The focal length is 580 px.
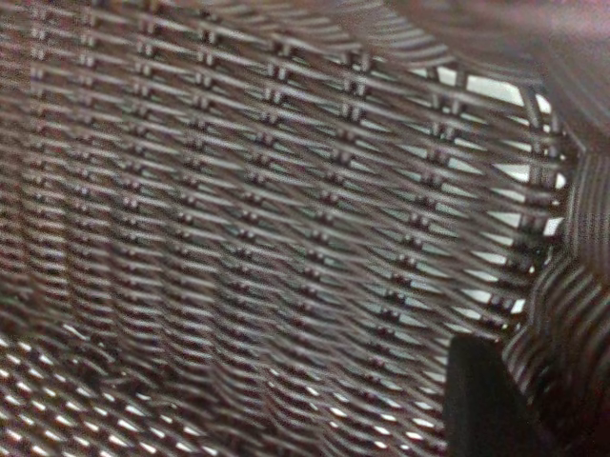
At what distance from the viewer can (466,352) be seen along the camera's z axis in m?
0.114

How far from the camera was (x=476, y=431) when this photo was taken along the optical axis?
8.8cm

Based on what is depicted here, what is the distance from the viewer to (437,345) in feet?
0.536

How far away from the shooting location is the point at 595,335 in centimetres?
12.1

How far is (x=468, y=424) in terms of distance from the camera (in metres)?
0.092

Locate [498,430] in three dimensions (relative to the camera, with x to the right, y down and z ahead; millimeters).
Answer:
(30, 30, 88)

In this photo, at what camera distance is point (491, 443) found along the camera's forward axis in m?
0.085

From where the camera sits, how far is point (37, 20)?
0.186 meters

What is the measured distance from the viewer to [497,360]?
11.0 cm

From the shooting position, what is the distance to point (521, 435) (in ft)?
0.285
